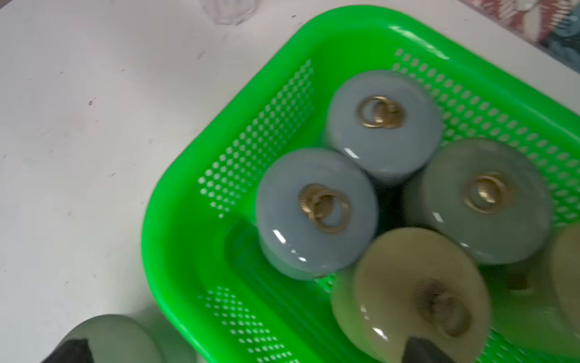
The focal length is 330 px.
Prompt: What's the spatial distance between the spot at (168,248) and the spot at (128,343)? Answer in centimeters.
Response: approximately 5.6 cm

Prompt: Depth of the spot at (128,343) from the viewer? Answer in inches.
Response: approximately 7.5 in

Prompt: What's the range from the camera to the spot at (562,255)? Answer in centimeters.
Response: approximately 22.9 cm

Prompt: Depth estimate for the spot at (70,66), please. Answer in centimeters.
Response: approximately 34.2 cm

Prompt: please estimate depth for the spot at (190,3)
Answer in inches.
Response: approximately 15.0 in

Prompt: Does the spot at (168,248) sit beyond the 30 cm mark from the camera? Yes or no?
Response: no

